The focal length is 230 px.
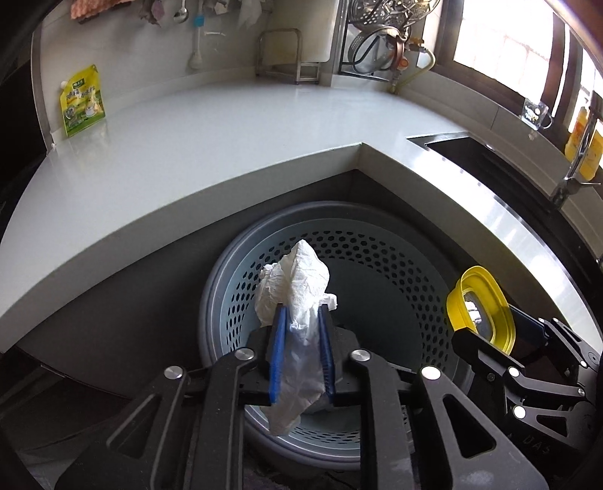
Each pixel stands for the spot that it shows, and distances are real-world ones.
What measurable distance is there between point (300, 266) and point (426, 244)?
0.18 meters

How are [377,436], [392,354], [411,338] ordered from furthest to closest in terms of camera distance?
1. [392,354]
2. [411,338]
3. [377,436]

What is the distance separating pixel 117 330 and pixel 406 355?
363 millimetres

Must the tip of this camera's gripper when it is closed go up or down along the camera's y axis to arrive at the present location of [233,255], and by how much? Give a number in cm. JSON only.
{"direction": "up", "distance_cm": 3.2}

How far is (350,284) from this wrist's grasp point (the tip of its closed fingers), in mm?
229

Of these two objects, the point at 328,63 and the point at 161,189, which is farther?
the point at 328,63

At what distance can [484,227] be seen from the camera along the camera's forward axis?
16.9 cm

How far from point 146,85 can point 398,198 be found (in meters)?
0.68

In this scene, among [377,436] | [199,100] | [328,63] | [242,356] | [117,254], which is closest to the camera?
[377,436]

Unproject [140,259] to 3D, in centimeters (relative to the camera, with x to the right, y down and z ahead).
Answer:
(-13.2, 0.6, 15.5)

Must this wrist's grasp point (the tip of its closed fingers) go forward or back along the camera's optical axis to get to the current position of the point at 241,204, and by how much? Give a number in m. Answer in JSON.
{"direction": "forward", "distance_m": 0.064}

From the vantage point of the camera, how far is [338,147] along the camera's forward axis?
0.22 metres

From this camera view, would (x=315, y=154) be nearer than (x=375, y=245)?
Yes

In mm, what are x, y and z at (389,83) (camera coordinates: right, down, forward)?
(299, -580, 595)

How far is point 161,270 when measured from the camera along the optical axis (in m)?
0.18

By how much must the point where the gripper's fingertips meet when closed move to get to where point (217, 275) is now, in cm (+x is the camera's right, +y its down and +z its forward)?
(-7.2, -1.5, 5.8)

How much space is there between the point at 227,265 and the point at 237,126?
0.565 ft

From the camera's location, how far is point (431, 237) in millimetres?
235

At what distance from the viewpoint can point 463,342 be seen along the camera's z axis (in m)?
0.11

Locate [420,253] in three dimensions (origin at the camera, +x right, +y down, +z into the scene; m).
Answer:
(0.141, 0.001, 0.250)

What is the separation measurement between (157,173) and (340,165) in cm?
19.0

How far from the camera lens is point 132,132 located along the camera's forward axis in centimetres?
24.8

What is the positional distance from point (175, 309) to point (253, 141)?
197 mm

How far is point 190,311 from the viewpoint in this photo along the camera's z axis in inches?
9.37

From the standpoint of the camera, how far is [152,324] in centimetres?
20.5

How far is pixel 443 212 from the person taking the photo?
0.20m

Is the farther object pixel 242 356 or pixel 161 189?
pixel 161 189
